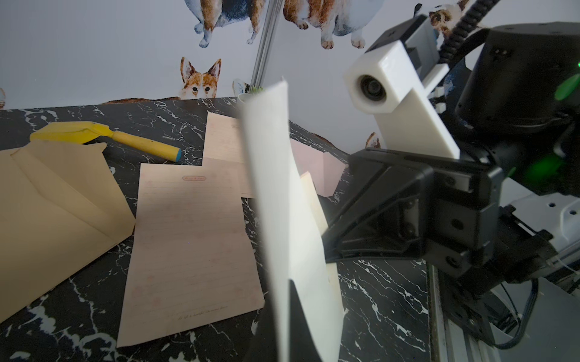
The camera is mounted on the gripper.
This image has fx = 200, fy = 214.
Because of the paper at (192, 278), which side of the frame is the safe lane, left or right?
Answer: right
To remove the paper at (192, 278) from the shot by discarding one half, left or right, which half goes?
Answer: left
